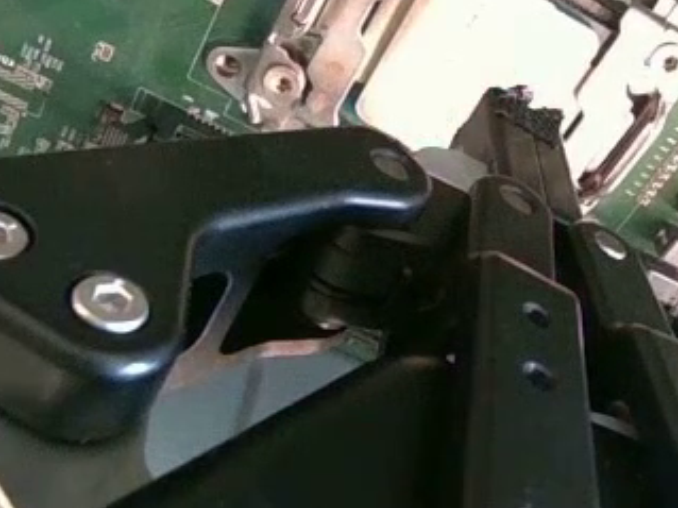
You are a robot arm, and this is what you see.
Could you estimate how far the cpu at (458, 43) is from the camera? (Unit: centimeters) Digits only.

17.1

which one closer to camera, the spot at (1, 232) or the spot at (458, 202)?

spot at (1, 232)

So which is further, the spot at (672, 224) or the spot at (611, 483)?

spot at (672, 224)

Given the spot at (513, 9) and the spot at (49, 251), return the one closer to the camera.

spot at (49, 251)

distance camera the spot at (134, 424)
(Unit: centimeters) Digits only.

7.8

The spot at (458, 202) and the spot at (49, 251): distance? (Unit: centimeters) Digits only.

6.2

